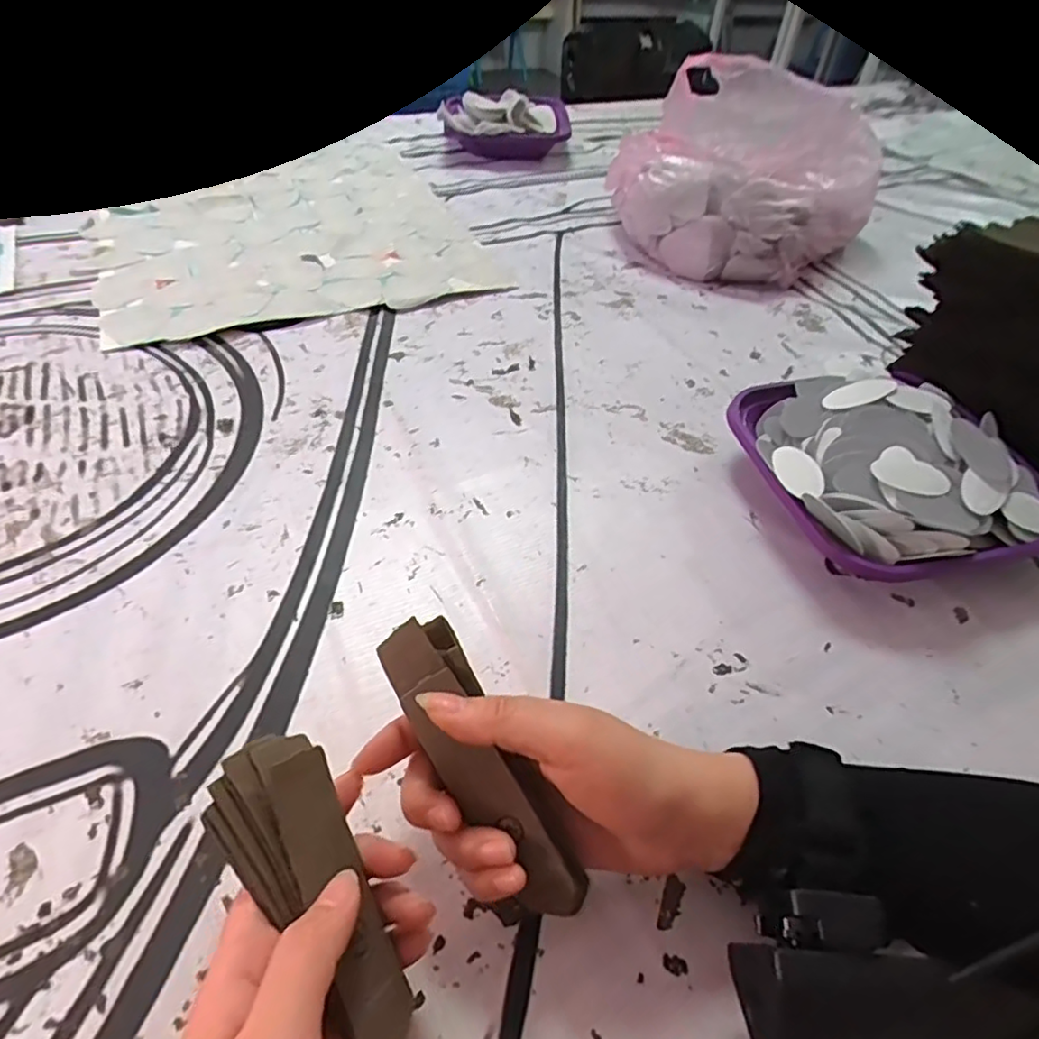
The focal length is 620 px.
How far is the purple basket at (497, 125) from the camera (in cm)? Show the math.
Endpoints: (442, 124), (570, 124)
Actual span ~ 18.9 cm
Span in the image = 570 - 442 = 128 px
Distance from the camera = focal length * actual span / span in the image = 620 * 18.9 / 128 = 91.5 cm
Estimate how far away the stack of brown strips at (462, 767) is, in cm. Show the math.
Endpoints: (411, 618), (557, 916)
Actual span ~ 13.4 cm
Span in the image = sqrt((557 - 411)**2 + (916 - 618)**2) = 332 px
Distance from the camera = focal length * actual span / span in the image = 620 * 13.4 / 332 = 25.0 cm
